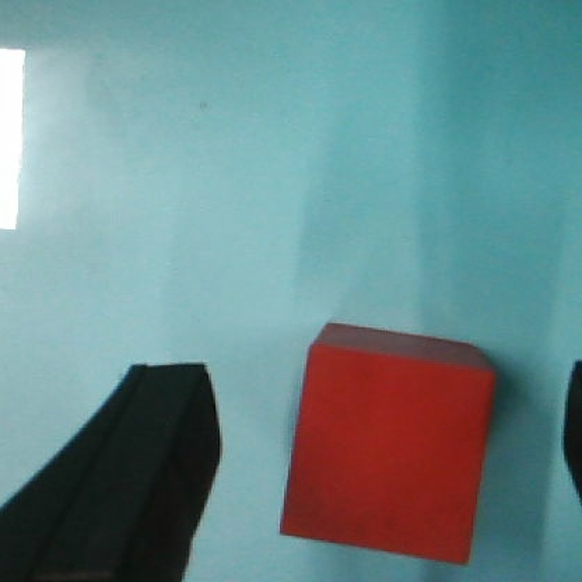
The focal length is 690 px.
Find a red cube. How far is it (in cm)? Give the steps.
Location: (391, 451)
Opposite edges: (373, 549), (407, 335)
Size in pixels = √((407 - 373)² + (549 - 335)²) = 217 px
Physical size ≈ 4.5 cm
Depth = focal length · physical size / size in pixels = 690 · 4.5 / 217 = 14.3 cm
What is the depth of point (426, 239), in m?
0.172
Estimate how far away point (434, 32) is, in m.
0.172
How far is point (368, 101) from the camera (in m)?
0.173
